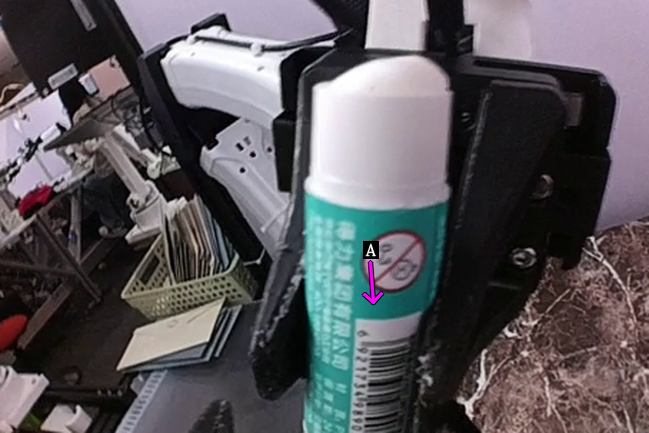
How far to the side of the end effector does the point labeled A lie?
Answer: 0.6 cm to the right
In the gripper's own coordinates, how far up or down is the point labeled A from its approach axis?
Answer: 3.7 cm up
